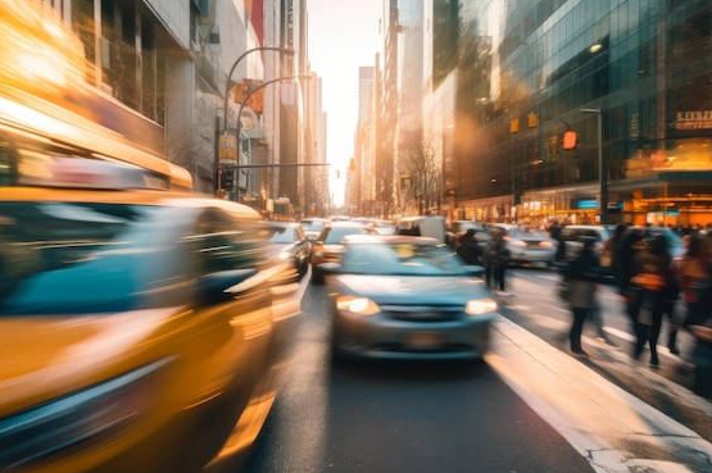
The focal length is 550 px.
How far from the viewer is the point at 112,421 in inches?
78.8

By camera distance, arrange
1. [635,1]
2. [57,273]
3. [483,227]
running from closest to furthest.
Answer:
1. [57,273]
2. [483,227]
3. [635,1]

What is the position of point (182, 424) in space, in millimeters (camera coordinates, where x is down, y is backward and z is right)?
(867, -2501, -796)

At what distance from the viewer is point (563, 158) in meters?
45.5

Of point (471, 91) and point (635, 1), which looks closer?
point (635, 1)

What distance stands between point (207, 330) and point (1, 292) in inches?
40.3

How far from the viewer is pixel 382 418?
180 inches

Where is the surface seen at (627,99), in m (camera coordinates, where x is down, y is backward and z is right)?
(-9.36, -37.36, 18.56)

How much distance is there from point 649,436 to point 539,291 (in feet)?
32.4

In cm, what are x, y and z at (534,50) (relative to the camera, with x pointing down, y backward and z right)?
(-1699, -5009, 1630)

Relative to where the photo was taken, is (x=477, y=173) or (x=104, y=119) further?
(x=477, y=173)

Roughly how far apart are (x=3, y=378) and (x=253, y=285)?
85.1 inches

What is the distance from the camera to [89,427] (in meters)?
1.93

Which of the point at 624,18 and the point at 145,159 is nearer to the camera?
the point at 145,159

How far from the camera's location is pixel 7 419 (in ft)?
5.85

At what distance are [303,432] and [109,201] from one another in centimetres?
224

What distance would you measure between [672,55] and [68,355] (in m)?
38.8

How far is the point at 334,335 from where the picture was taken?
20.3ft

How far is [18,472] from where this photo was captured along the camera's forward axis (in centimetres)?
172

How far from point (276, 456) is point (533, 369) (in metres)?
3.61

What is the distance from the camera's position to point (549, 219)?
47.0 meters

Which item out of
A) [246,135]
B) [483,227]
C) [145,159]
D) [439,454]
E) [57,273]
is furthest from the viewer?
[246,135]

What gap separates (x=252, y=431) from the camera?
3.96 metres
